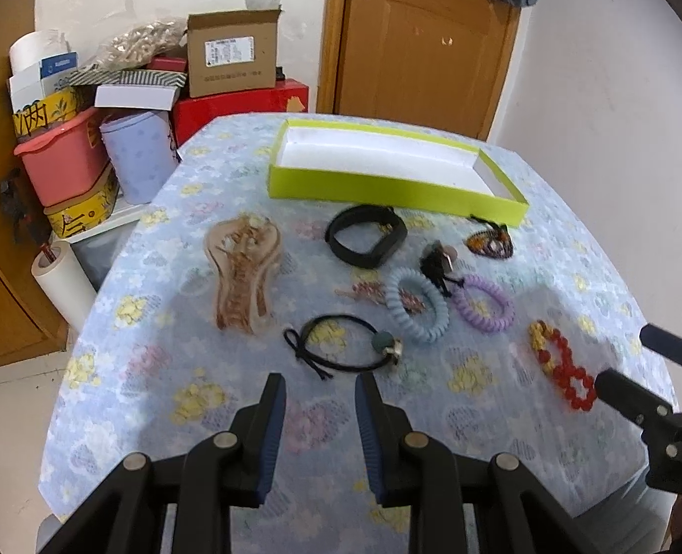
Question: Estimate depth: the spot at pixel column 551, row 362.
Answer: 18.3 cm

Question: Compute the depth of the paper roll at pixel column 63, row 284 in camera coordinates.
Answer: 54.0 cm

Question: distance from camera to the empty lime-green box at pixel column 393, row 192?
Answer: 28.3 cm

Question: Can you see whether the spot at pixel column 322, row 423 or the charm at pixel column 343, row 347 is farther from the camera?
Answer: The charm at pixel column 343, row 347

